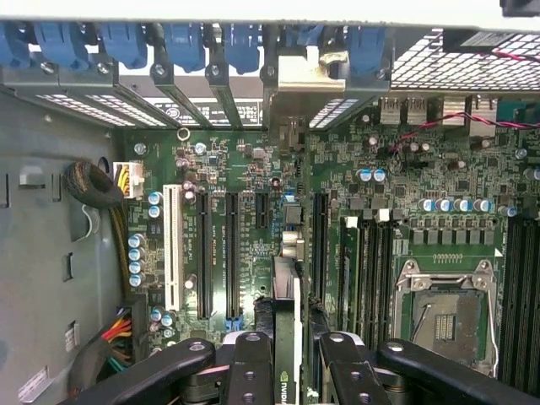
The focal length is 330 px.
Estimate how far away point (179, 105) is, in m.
0.16
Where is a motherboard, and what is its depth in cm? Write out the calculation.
Pixel: (400, 227)
Edges: (128, 220), (508, 248)
Apparent size = √((508 − 128)² + (248 − 220)²) = 381 px
Real size ≈ 27.7 cm
Depth = focal length × real size / apparent size = 330 × 27.7 / 381 = 24.0 cm
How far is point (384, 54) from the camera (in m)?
0.12
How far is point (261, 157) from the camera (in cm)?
23.0
